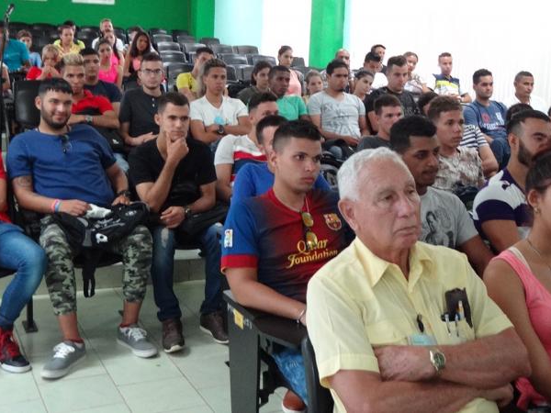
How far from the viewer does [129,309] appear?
10.9ft

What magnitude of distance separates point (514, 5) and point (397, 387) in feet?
24.5

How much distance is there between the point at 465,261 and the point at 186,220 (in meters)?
2.00

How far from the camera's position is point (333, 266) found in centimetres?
162

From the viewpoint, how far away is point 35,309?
12.2ft

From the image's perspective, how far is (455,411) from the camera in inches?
60.1

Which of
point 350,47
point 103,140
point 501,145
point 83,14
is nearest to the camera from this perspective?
point 103,140

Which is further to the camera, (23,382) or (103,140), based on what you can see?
(103,140)

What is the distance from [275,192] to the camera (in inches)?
97.5

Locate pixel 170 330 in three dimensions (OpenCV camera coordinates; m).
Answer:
(-0.49, 0.58, 3.31)

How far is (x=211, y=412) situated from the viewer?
271cm

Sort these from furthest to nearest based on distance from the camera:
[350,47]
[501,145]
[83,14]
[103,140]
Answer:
1. [83,14]
2. [350,47]
3. [501,145]
4. [103,140]

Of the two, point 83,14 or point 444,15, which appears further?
point 83,14

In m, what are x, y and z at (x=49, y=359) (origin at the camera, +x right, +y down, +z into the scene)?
(-0.99, 0.67, 3.13)

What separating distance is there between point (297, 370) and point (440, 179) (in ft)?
6.15

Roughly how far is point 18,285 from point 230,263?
123 cm

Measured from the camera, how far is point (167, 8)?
558 inches

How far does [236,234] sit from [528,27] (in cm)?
661

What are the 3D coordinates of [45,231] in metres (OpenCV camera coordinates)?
(-1.03, 0.11, 3.22)

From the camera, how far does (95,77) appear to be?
17.5ft

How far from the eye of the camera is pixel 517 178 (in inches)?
109

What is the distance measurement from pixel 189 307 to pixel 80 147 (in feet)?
3.46

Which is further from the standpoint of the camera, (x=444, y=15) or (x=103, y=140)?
(x=444, y=15)
